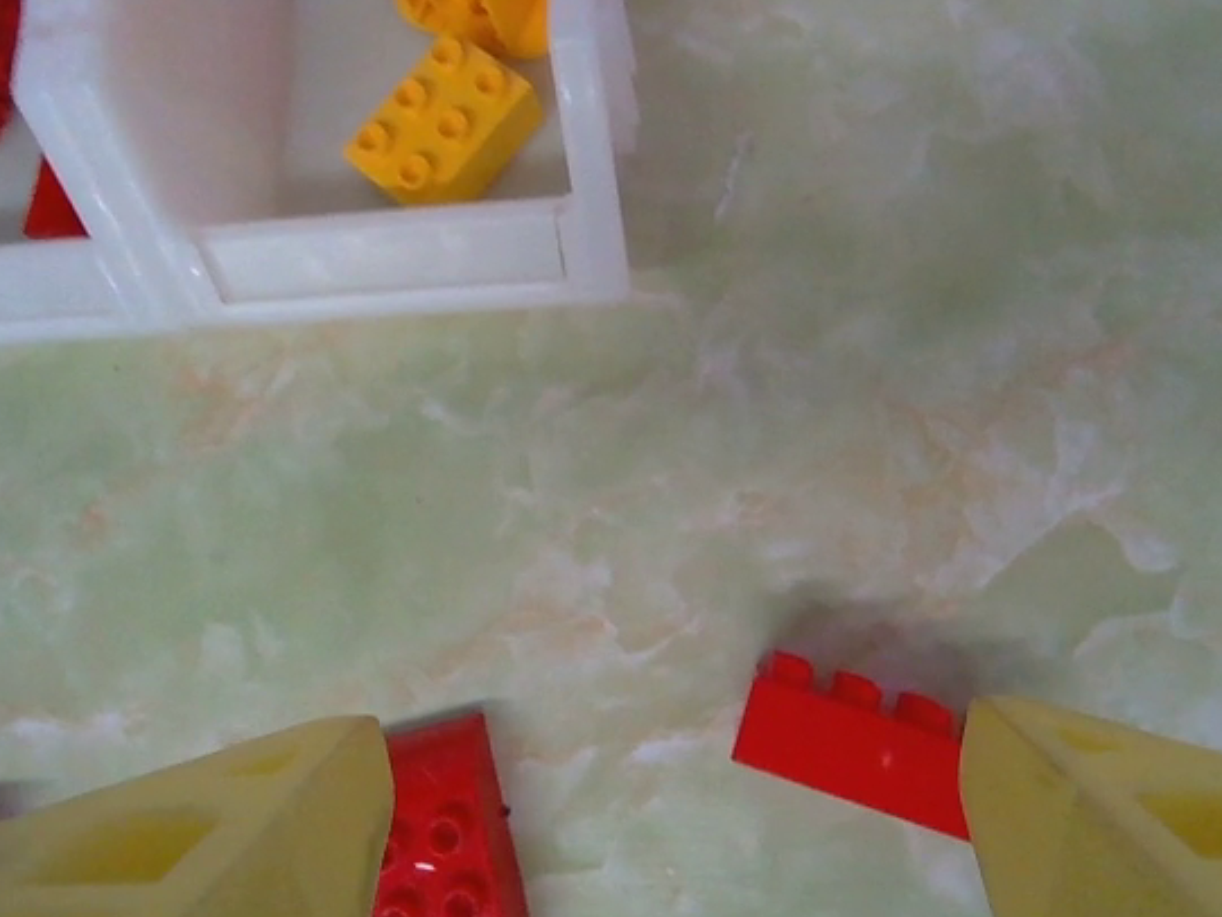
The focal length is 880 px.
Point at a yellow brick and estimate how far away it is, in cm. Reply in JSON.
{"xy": [452, 125], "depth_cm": 24.0}
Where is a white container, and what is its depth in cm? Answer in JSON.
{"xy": [202, 68], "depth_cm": 22.8}
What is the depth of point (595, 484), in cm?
24.0
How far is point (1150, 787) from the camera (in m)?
0.07
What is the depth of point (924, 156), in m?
0.25
